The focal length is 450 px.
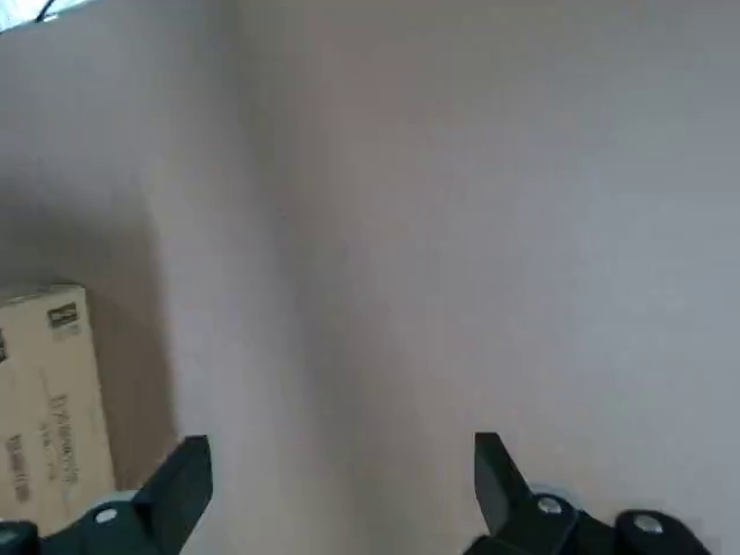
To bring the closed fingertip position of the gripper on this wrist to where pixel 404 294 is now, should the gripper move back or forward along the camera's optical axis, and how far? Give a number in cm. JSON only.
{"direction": "forward", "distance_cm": 41.2}

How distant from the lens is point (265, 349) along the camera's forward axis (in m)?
0.587

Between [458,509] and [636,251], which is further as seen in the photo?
[458,509]

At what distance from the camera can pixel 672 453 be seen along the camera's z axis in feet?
1.864

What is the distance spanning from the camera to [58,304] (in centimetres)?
53.5

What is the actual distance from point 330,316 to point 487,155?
27.6cm

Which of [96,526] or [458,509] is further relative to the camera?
[458,509]

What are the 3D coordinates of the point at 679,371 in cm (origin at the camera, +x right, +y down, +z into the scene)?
(38.2, 11.5, 55.1)

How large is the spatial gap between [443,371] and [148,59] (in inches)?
20.87

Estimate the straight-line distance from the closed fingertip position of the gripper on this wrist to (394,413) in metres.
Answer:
0.448

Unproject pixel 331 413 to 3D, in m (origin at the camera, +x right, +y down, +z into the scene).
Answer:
(-0.053, 0.177, 0.592)

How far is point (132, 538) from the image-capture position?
86 millimetres

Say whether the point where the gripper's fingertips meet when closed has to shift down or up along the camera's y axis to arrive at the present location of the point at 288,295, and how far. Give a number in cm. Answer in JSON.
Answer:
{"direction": "up", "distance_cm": 3.4}

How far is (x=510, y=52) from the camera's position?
20.69 inches

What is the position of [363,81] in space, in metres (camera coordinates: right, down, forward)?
(-0.010, -0.240, 0.540)

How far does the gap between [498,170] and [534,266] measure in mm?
125

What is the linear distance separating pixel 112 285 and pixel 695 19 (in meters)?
0.772

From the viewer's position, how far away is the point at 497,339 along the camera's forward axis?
0.563 meters

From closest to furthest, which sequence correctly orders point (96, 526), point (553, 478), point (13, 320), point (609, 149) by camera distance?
point (96, 526), point (13, 320), point (609, 149), point (553, 478)

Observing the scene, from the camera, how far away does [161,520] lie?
0.108 m

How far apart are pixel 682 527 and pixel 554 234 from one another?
0.492m

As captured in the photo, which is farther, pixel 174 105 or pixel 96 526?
pixel 174 105

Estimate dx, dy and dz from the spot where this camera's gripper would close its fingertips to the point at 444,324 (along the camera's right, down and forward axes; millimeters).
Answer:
(101, 2, 413)

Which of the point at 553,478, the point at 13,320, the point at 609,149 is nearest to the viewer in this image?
the point at 13,320

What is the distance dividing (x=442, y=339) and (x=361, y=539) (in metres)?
0.305

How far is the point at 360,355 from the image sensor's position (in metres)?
0.579

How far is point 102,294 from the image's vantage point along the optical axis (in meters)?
0.589
